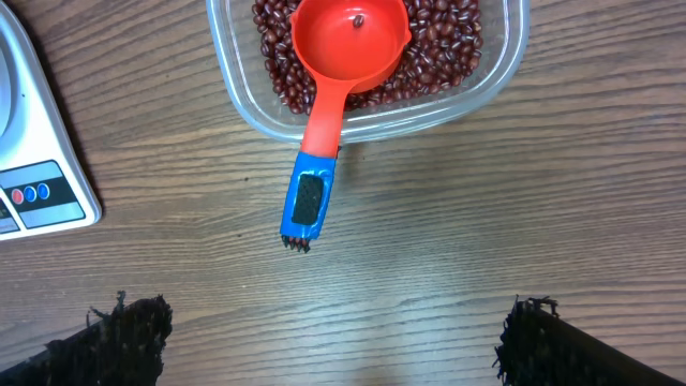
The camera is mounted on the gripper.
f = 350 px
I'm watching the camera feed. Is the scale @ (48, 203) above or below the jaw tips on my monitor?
Above

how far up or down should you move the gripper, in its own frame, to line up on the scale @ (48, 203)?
Down by 6.3 cm

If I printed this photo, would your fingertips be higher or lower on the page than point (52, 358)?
Higher

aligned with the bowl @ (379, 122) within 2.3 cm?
No

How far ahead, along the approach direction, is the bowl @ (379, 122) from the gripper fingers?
About 11.8 cm

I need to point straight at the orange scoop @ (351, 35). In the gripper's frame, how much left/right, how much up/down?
Right by 0.5 cm and up by 7.0 cm

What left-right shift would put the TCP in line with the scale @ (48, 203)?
Left by 25.6 cm

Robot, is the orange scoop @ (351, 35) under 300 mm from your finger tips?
Yes

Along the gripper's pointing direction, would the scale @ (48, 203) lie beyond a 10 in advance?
No

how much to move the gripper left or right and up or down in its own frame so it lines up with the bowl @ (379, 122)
Right by 2.1 cm and up by 2.6 cm

